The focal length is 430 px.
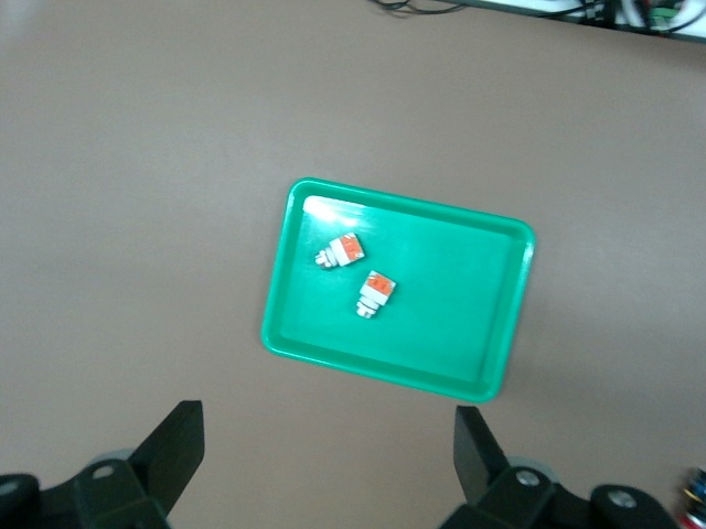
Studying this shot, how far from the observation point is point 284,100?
1.993 feet

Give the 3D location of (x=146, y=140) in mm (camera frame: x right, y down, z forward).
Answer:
(-313, -192, 631)

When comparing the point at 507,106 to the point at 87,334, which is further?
the point at 87,334

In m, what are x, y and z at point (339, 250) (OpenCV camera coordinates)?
(-0.023, -0.025, 0.580)

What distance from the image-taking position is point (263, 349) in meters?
0.633

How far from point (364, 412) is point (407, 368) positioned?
0.092 meters

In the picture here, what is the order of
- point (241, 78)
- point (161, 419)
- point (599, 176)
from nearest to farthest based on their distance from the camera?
1. point (599, 176)
2. point (241, 78)
3. point (161, 419)

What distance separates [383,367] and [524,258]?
0.244 meters

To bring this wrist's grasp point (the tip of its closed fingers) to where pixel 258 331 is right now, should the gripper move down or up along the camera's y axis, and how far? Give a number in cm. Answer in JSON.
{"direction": "down", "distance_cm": 2.9}

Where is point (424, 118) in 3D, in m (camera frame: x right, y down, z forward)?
(0.093, -0.209, 0.590)

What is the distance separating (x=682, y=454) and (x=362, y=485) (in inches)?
17.56

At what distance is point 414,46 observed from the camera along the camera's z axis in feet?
1.920

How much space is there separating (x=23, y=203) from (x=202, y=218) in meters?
0.290

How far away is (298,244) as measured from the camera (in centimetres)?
61.8

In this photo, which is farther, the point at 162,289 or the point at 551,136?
the point at 162,289

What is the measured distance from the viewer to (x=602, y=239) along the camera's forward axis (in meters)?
0.576

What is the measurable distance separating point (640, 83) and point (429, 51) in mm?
281

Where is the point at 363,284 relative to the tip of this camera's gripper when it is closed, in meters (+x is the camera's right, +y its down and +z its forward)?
(0.020, -0.040, 0.447)

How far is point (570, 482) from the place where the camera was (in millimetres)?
600

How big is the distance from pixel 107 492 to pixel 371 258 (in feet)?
1.713

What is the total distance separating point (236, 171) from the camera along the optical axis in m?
0.621

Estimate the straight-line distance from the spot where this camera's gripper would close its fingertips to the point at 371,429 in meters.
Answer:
0.492

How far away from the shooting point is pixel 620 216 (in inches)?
22.52

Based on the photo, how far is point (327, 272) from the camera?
61.6cm

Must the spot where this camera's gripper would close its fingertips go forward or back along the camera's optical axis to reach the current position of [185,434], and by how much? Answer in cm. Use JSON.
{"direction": "back", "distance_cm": 2.9}

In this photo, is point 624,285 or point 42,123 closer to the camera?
point 624,285

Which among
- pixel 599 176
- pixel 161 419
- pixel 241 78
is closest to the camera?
pixel 599 176
